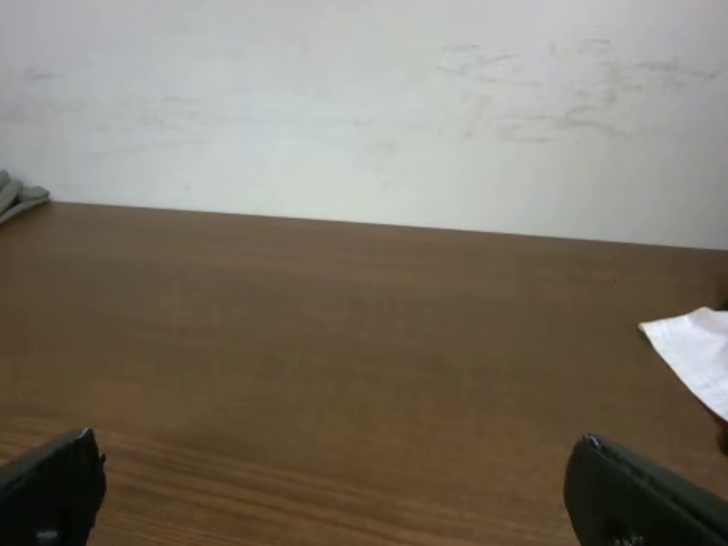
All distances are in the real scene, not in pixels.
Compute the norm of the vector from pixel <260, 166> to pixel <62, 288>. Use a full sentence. The 3D distance between pixel <260, 166> and pixel <62, 288> comes to 0.270 m.
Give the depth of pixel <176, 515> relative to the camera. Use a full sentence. The depth of pixel <176, 515> is 0.275 m.
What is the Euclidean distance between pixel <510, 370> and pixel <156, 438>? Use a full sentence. The distance of pixel <510, 370> from pixel <156, 438> is about 0.263 m.
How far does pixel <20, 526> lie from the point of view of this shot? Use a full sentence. Pixel <20, 526> has a depth from the camera of 0.068 m.
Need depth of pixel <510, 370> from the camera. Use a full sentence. In camera coordinates, pixel <510, 370> has a depth of 0.397 m.
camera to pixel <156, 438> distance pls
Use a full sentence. Pixel <156, 438> has a depth from the camera of 0.323 m.
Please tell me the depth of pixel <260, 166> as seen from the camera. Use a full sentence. As far as I can tell, pixel <260, 166> is 0.630 m from the camera.
